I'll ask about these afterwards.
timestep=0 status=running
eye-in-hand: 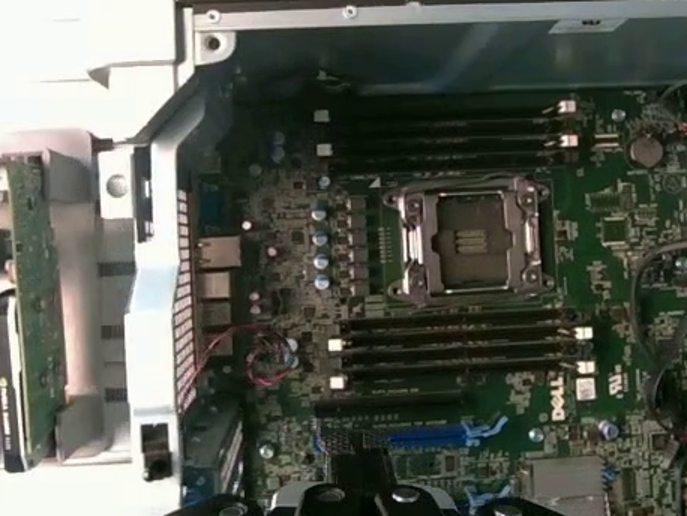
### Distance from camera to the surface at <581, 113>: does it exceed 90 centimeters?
No

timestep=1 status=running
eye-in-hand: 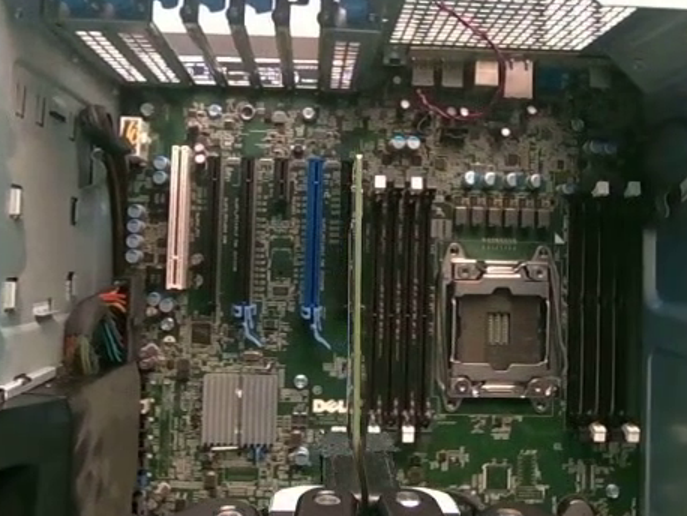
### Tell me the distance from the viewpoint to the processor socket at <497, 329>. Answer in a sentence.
In camera coordinates, the processor socket at <497, 329> has a depth of 37.1 centimeters.

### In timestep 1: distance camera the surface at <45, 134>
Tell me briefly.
The depth of the surface at <45, 134> is 26.5 centimeters.

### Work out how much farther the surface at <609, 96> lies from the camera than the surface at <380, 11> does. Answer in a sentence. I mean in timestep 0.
The surface at <609, 96> is more remote from the camera than the surface at <380, 11> by 15.7 centimeters.

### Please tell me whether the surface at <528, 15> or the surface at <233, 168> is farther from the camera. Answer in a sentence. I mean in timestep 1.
Given the surface at <528, 15> and the surface at <233, 168>, the farther one from the lens is the surface at <233, 168>.

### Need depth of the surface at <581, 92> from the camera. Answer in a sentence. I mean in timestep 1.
In camera coordinates, the surface at <581, 92> has a depth of 37.6 centimeters.

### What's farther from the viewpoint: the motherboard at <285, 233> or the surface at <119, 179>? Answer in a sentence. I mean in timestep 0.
Of the motherboard at <285, 233> and the surface at <119, 179>, the one with the larger depth is the motherboard at <285, 233>.

